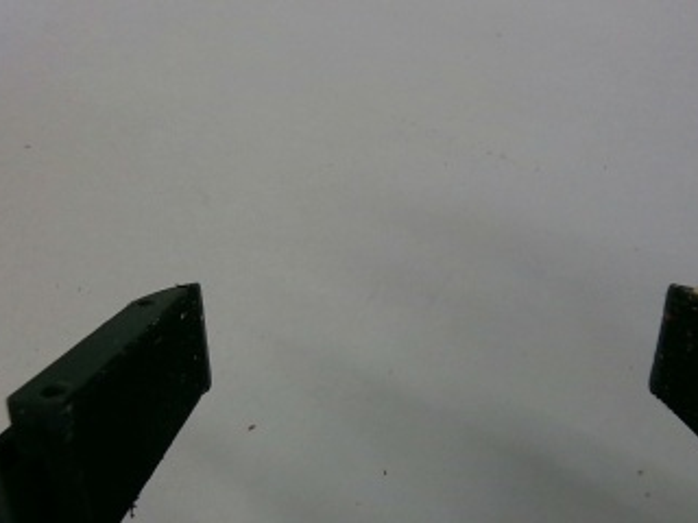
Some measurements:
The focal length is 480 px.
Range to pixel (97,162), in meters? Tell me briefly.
Pixel (97,162) is at a depth of 0.202 meters.
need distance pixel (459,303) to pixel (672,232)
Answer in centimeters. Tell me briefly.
The straight-line distance between pixel (459,303) and pixel (672,232) is 8.2 centimeters.
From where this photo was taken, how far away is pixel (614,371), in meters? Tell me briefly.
The range from the camera to pixel (614,371) is 0.132 meters.
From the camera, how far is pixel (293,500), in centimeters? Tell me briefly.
From the lens, pixel (293,500) is about 12.1 centimeters away.
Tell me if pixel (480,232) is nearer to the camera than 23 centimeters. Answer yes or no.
yes
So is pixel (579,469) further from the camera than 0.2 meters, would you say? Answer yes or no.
no
